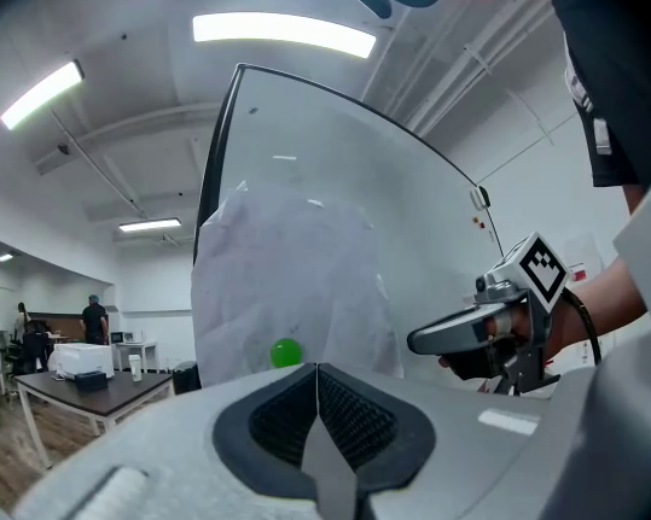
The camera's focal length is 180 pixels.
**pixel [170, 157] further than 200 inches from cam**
no

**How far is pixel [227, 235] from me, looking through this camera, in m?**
0.153 meters

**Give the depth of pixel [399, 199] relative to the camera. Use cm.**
35.0 centimeters

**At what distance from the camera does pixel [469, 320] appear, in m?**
0.144 meters

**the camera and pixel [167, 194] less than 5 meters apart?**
yes

